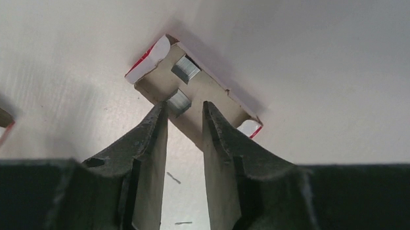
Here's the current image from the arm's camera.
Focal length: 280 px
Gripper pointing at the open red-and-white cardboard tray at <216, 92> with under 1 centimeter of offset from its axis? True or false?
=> False
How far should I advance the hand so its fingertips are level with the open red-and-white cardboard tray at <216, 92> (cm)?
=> Approx. 1.7 centimeters.
